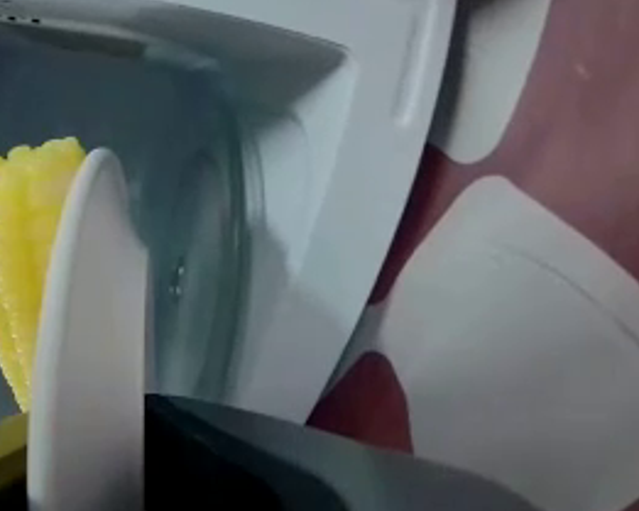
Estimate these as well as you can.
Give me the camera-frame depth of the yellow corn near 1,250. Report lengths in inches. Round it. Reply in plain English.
The depth is 3 inches.
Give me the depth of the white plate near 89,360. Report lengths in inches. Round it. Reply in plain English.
The depth is 3 inches.
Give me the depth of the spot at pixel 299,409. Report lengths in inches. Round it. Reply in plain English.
The depth is 6 inches.
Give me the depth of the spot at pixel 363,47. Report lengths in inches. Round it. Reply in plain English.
The depth is 4 inches.
